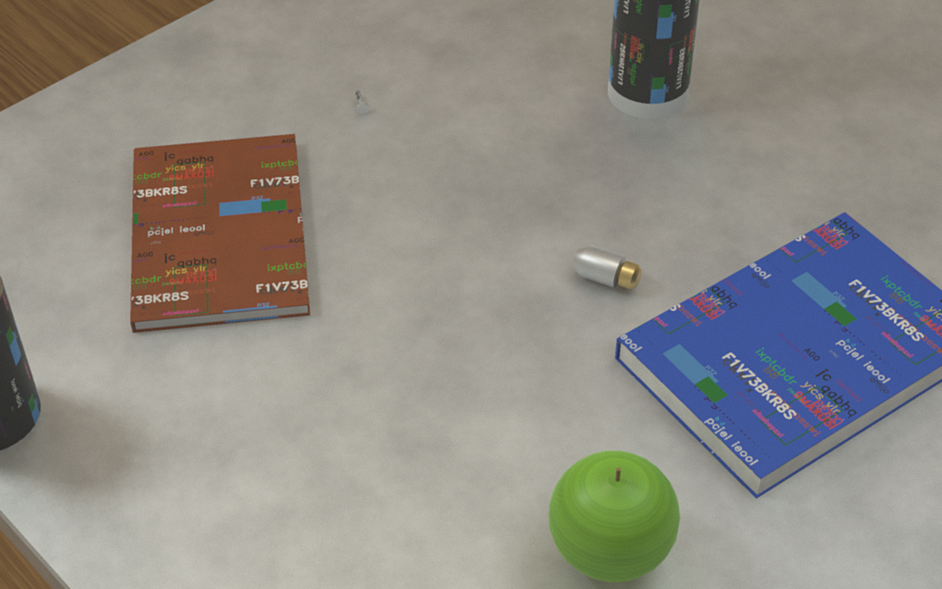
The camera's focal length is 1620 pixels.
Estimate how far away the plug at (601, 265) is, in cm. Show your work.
Actual size: about 4.7 cm
Edges: (574, 256), (639, 278)
Size in pixels = sqrt((639 - 574)^2 + (278 - 256)^2) = 69 px
Distance from the camera = focal length * actual size / size in pixels = 1620 * 4.7 / 69 = 110.3 cm
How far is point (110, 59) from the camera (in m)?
1.30
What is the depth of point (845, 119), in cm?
124.4
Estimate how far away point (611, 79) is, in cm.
124.7
